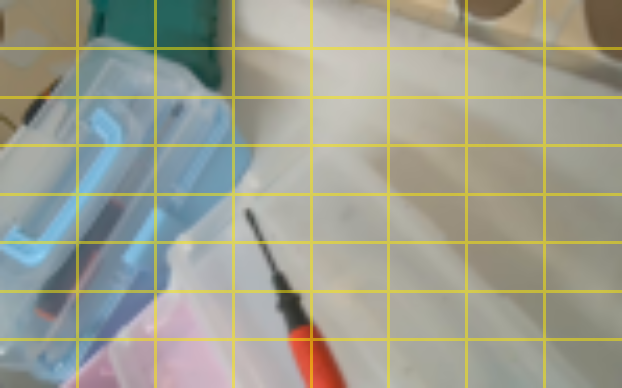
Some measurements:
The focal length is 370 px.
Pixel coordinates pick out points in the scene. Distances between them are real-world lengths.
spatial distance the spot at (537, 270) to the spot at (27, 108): 70 cm.
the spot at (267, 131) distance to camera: 40 cm.
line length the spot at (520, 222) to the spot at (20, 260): 40 cm.
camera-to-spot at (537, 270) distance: 29 cm.
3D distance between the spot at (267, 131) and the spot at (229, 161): 6 cm.
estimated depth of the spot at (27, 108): 56 cm.
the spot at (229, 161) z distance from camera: 36 cm.
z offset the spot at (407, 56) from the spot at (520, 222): 9 cm.
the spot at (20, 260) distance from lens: 28 cm.
